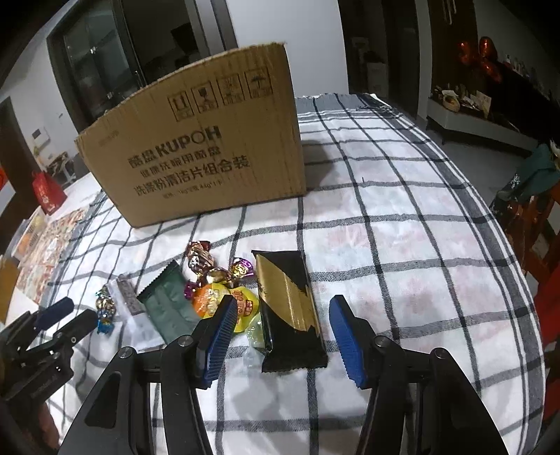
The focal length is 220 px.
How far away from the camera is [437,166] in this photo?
0.22 meters

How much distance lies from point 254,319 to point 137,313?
0.11 m

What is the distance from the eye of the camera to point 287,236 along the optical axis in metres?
0.19

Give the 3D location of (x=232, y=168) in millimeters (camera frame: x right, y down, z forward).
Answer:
(-46, -66, 185)

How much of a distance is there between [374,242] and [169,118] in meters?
0.20

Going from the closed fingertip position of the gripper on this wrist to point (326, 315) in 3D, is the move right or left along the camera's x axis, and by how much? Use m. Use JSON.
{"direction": "right", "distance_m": 0.029}

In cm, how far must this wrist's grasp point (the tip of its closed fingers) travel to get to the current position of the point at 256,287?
4.1

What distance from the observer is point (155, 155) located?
16.4 cm

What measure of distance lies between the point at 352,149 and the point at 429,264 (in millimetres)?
188

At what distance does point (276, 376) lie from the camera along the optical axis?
0.392 feet

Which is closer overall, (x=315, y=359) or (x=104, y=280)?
(x=315, y=359)

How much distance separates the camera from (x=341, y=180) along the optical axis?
227 mm

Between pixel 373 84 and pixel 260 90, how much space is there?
338.9 cm

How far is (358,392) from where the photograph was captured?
0.10 m

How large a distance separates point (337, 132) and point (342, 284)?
10.18 inches

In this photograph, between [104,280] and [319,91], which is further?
[319,91]

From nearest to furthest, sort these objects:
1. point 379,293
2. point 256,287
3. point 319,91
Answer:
point 379,293 < point 256,287 < point 319,91

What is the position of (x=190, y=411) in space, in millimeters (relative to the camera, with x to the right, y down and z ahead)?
(-25, 47, 41)

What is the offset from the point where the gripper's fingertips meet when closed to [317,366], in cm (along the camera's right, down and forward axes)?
(2.0, 4.2, -1.1)

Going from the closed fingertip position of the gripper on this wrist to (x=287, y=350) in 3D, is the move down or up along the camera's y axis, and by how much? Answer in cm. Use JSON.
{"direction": "down", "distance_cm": 2.8}

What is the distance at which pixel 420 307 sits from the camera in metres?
0.13

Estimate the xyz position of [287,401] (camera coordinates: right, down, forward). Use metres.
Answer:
(0.003, 0.100, 0.108)

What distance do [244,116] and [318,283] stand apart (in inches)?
5.52

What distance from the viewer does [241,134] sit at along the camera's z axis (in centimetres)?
15.9

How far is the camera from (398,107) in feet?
7.28

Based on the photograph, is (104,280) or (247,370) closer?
(247,370)

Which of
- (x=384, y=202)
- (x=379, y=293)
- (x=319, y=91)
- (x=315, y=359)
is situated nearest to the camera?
(x=315, y=359)
